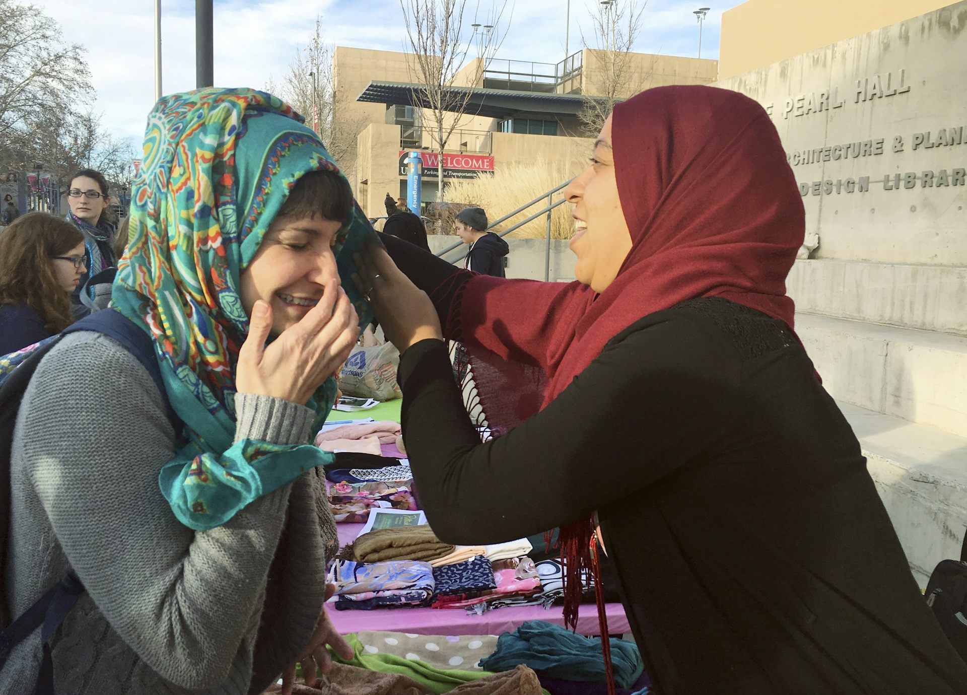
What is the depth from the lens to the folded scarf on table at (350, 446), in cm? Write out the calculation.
Opposite edges: (318, 446), (381, 446)
Physical size across the view ≈ 37.7 cm
Size in pixels = 381 - 318 = 63 px
Focal length ≈ 760 px
Depth = focal length · physical size / size in pixels = 760 · 37.7 / 63 = 454.8 cm
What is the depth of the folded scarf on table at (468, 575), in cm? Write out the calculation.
Opposite edges: (435, 583), (493, 571)
Physical size across the view ≈ 23.9 cm
Size in pixels = √((493 - 435)² + (583 - 571)²) = 59 px
Depth = focal length · physical size / size in pixels = 760 · 23.9 / 59 = 307.9 cm
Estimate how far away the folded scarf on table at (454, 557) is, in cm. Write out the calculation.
Opposite edges: (430, 564), (485, 546)
Physical size across the view ≈ 24.3 cm
Size in pixels = √((485 - 430)² + (564 - 546)²) = 58 px
Depth = focal length · physical size / size in pixels = 760 · 24.3 / 58 = 318.4 cm
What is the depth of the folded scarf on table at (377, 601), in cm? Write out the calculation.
Opposite edges: (334, 602), (431, 596)
Physical size across the view ≈ 37.8 cm
Size in pixels = √((431 - 334)² + (602 - 596)²) = 97 px
Depth = focal length · physical size / size in pixels = 760 · 37.8 / 97 = 296.2 cm
